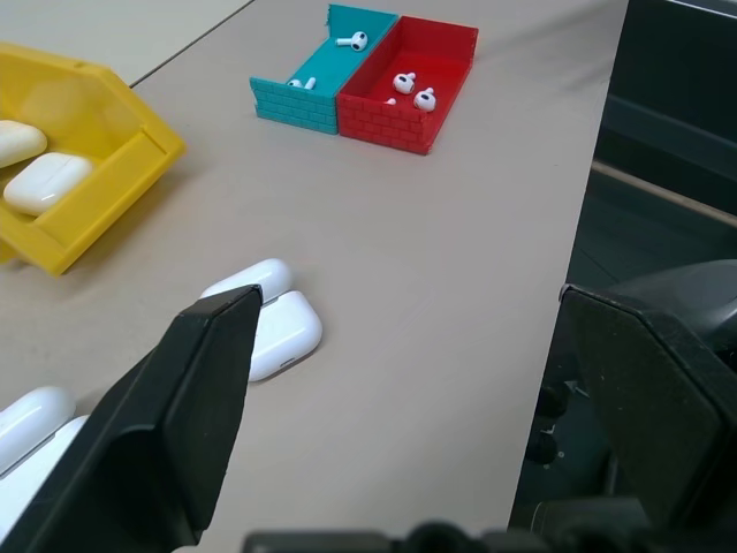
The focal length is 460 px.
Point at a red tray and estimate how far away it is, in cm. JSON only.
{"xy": [433, 51], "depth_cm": 39.6}
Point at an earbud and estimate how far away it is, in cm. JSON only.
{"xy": [359, 39], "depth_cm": 39.9}
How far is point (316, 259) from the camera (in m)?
0.26
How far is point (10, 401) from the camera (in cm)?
21.2
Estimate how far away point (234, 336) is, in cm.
8.4
